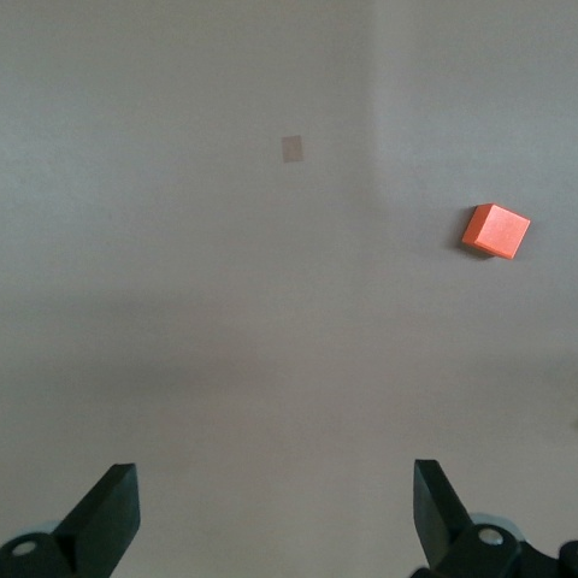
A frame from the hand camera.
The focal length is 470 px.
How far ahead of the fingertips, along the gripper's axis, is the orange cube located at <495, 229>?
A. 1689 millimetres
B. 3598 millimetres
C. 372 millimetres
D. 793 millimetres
C.
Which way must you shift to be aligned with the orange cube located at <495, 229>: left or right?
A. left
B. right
B.
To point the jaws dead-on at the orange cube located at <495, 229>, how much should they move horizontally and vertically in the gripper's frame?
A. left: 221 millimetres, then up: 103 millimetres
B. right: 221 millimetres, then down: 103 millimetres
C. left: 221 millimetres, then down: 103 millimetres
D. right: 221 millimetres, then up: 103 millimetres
D.
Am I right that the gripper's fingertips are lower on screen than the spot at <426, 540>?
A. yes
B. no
B.
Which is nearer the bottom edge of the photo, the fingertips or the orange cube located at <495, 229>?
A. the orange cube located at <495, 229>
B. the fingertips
B.
